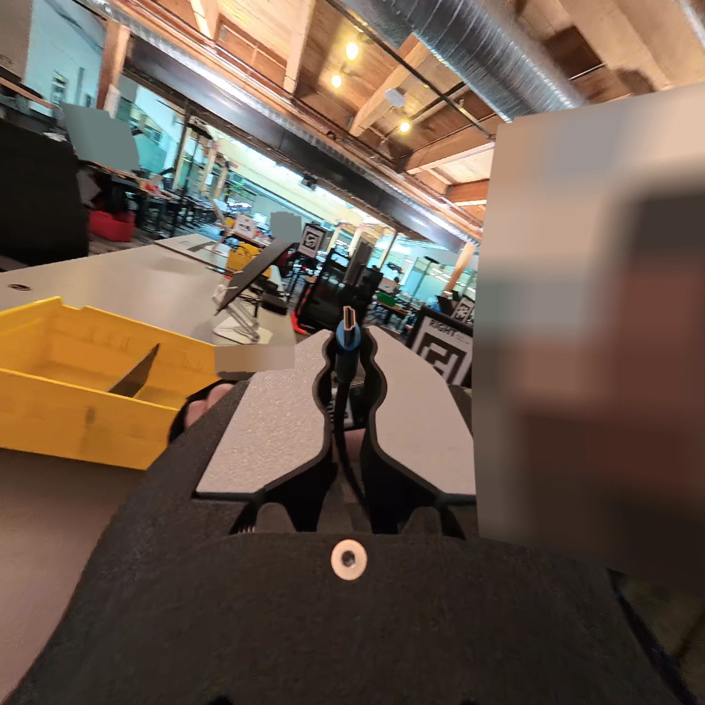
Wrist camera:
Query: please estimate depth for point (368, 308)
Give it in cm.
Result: 231.7 cm
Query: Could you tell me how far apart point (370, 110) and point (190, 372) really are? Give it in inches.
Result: 201.8 in
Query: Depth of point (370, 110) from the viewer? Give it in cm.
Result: 422.6 cm
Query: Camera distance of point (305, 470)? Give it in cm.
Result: 6.8 cm
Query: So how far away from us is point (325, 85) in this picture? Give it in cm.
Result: 460.8 cm
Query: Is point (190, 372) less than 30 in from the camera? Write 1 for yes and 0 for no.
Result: 1
